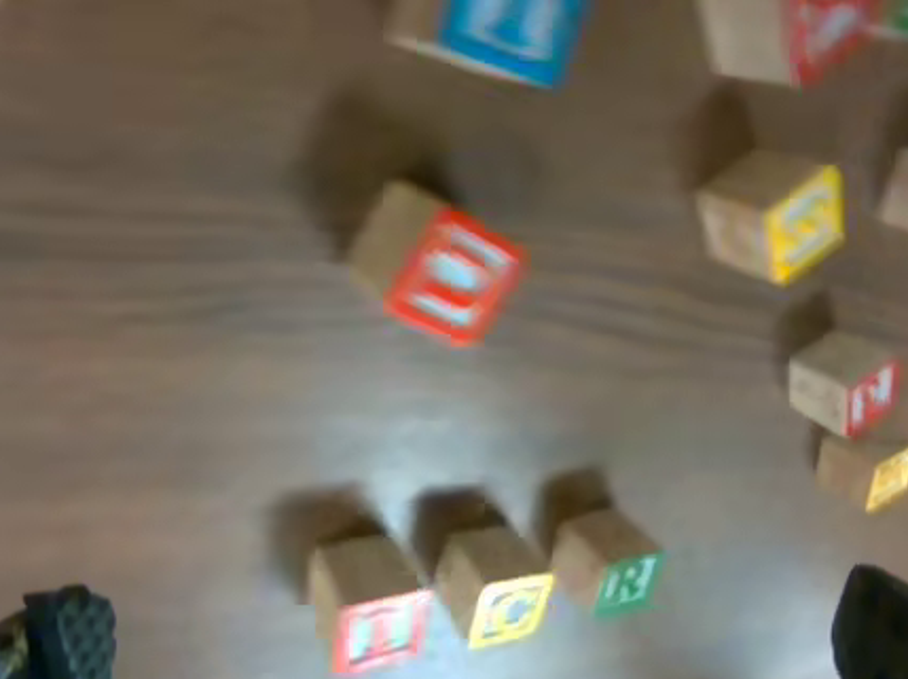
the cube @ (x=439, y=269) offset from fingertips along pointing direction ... 95 millimeters
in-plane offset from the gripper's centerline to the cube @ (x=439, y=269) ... 2 millimeters left and 21 millimeters up
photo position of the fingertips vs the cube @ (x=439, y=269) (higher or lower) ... lower
